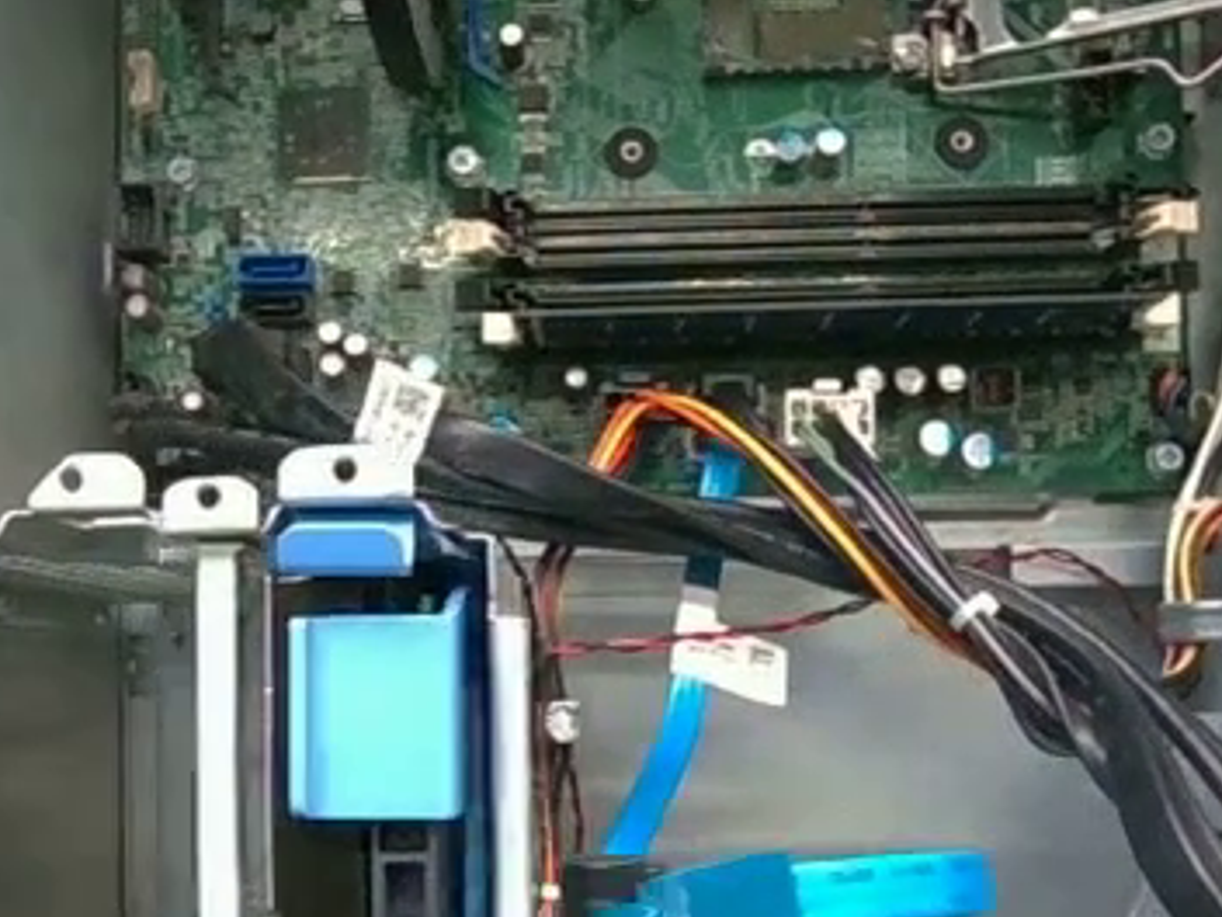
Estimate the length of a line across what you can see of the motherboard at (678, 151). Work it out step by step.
True span ≈ 24.3 cm
Edge pixels: (123, 151), (1185, 151)
Span in the image = 1185 − 123 = 1062 px
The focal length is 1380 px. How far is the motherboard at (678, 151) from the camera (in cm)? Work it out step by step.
Depth = focal length × true span / span in the image = 1380 × 24.3 / 1062 = 31.6 cm
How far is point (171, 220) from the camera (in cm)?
32.3
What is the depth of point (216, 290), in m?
0.322
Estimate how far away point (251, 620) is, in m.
0.185
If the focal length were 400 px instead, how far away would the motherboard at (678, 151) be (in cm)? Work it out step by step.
Depth = focal length × true span / span in the image = 400 × 24.3 / 1062 = 9.2 cm
